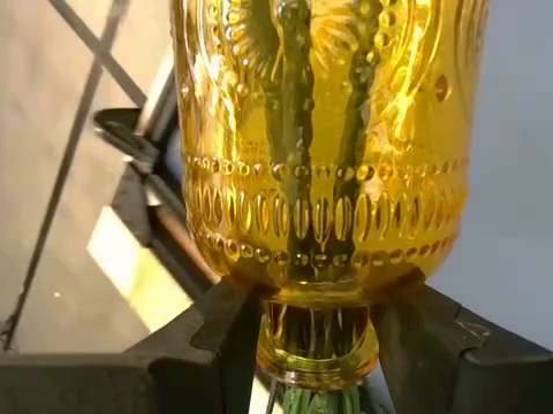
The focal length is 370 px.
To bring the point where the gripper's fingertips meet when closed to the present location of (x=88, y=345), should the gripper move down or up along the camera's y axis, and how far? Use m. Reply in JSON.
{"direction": "down", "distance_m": 0.860}

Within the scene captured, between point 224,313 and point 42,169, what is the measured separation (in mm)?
2410

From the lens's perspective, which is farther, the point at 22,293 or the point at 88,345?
the point at 22,293

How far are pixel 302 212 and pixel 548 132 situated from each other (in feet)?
0.58

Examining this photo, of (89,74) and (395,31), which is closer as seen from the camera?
(395,31)

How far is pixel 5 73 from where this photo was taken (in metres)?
2.04

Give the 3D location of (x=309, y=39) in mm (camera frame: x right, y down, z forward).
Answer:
(6, -29, 65)

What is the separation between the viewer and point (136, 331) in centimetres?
200.3

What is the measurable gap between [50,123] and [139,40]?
80.2cm

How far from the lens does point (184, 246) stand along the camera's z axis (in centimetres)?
32.8

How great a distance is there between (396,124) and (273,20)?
2.9 cm

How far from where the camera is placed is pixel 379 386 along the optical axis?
27.5cm

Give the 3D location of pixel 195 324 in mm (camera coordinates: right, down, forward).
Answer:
(-15, 21, 67)

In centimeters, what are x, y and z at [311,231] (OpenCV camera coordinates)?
(0.7, 0.5, 7.2)

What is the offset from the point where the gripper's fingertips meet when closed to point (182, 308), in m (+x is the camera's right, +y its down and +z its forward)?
(-0.100, 0.077, 0.244)

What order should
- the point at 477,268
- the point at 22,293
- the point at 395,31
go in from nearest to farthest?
the point at 395,31 → the point at 477,268 → the point at 22,293

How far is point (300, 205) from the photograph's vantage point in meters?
0.07

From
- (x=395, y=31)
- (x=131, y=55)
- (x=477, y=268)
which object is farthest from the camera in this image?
(x=131, y=55)

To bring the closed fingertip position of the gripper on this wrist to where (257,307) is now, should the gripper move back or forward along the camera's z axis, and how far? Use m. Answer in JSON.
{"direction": "back", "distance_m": 0.019}

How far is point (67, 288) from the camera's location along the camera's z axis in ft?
7.55

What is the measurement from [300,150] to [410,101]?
0.88 inches

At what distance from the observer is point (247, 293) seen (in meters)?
0.08

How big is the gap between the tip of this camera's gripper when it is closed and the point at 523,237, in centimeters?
15.4

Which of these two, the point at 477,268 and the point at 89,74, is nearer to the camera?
the point at 477,268

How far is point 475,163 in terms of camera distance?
0.20 m

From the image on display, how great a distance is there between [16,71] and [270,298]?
244.5cm

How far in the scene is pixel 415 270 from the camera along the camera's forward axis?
7.9 centimetres
